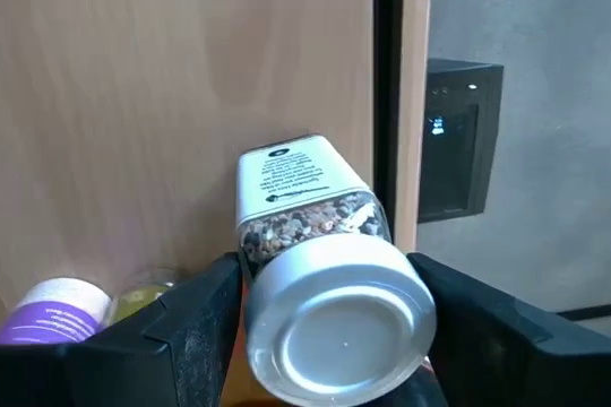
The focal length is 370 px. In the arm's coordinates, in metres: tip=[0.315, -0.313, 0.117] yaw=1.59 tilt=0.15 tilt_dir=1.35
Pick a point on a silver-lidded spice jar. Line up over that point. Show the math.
Silver-lidded spice jar: at (313, 260)
Going straight down, the gripper lands at: (326, 267)
Offset right in the image ≈ -0.010 m
Offset up in the image ≈ 0.017 m
Image right, in the arm's axes = (cos(yaw), sin(yaw)) = (cos(1.59), sin(1.59)) = (-0.019, 1.000)
Image up, in the arm's axes = (-sin(yaw), cos(yaw)) = (-1.000, -0.019)
Move = offset right · image right + offset up · image up = -0.010 · (-0.019, 1.000) + 0.017 · (-1.000, -0.019) = (-0.017, -0.010) m
Goal = tip + move = (0.315, -0.313) + (-0.017, -0.010) = (0.298, -0.323) m
Distance to move = √((-0.017)² + (-0.010)²) = 0.01972 m
Lined up to begin with (within 0.02 m)? 0.01972 < 0.02, so yes
